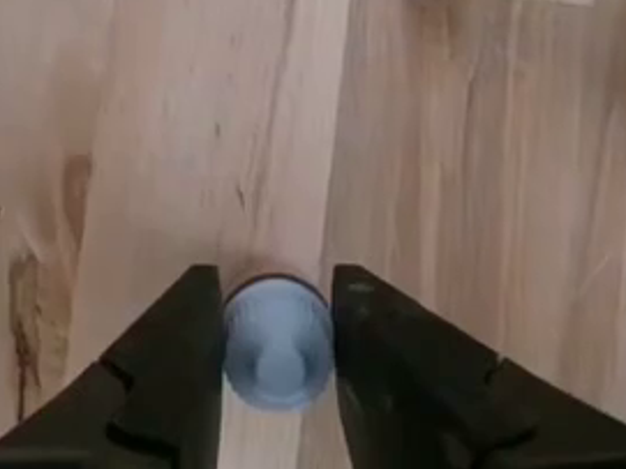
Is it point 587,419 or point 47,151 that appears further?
point 47,151

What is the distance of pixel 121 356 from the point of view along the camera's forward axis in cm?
7.4

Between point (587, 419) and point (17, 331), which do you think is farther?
point (17, 331)

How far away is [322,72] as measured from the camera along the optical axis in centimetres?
13.7

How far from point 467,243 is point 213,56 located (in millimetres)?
57

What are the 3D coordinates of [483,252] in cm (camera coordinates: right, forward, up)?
(3.0, 14.1, -0.3)

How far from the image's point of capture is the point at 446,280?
14.0 centimetres

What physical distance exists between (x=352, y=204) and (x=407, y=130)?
0.055 ft

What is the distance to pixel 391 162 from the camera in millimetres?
139

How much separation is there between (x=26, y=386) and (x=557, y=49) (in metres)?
0.115

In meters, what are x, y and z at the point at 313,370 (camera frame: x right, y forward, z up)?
(0.000, 0.103, -0.018)

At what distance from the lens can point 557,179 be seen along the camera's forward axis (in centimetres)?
14.1

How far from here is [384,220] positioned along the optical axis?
0.456ft

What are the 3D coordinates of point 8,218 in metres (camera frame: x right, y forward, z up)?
(-0.057, 0.133, 0.003)

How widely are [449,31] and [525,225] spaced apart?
1.48 inches

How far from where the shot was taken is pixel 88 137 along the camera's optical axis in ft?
0.439

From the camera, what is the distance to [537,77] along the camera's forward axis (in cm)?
14.1

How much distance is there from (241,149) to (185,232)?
1.8 cm

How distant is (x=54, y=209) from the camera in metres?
0.134

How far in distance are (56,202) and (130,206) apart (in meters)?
0.014

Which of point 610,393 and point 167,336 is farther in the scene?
point 610,393
